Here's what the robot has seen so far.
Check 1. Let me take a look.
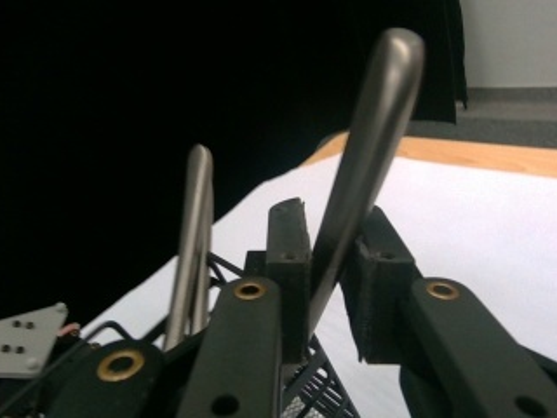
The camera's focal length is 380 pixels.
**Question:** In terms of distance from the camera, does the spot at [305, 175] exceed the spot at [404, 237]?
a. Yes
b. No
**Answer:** a. Yes

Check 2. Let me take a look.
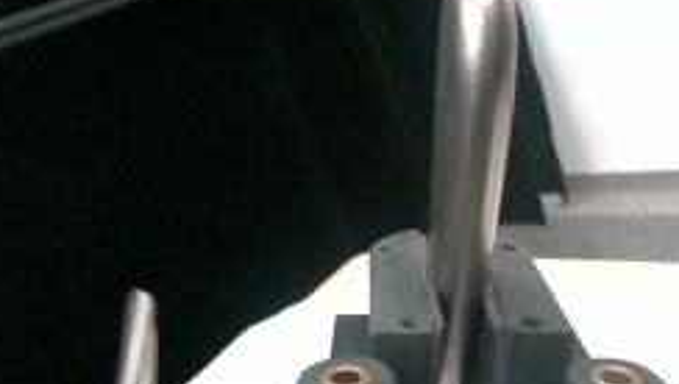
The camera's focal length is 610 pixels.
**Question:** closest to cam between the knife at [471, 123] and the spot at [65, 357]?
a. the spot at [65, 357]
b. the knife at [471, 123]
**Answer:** b. the knife at [471, 123]

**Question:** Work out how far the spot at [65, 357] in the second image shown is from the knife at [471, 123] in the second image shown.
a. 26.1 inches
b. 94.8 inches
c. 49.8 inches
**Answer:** c. 49.8 inches

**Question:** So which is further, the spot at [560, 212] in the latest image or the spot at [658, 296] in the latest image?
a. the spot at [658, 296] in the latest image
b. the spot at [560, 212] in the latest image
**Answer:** b. the spot at [560, 212] in the latest image

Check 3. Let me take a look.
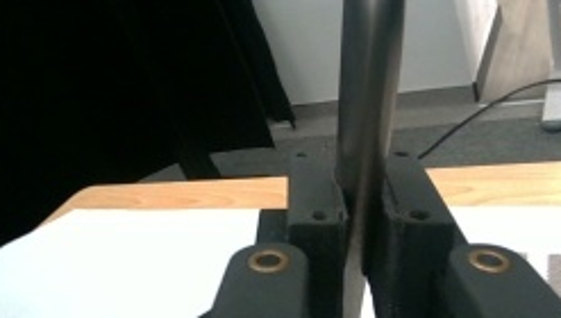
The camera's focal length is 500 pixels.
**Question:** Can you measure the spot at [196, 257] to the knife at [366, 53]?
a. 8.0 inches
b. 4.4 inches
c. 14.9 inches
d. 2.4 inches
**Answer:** c. 14.9 inches

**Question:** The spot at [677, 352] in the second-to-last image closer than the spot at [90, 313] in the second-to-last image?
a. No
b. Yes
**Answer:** b. Yes

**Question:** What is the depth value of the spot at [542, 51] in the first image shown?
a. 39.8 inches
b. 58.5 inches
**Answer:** b. 58.5 inches

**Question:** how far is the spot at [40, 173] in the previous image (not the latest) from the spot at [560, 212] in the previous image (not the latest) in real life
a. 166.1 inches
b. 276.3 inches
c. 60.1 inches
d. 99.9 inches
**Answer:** c. 60.1 inches

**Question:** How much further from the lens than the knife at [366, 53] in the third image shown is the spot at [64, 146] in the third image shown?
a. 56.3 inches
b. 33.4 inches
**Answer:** a. 56.3 inches

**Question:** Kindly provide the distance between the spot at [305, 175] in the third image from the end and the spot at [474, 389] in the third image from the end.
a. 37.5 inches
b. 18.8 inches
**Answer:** b. 18.8 inches

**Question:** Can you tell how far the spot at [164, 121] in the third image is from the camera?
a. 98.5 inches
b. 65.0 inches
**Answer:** b. 65.0 inches

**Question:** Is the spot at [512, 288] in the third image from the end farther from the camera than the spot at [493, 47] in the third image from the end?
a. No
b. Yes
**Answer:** a. No

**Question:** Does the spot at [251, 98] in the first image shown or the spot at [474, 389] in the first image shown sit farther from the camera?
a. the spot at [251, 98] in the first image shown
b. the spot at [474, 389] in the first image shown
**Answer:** a. the spot at [251, 98] in the first image shown

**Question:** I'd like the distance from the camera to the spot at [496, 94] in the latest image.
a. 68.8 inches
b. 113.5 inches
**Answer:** a. 68.8 inches

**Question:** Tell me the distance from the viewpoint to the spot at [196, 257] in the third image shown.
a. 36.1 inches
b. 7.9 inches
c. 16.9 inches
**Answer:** c. 16.9 inches

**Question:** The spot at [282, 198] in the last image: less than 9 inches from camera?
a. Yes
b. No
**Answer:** b. No

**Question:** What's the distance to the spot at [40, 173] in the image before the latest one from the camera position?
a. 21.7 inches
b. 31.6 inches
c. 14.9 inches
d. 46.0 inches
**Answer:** d. 46.0 inches

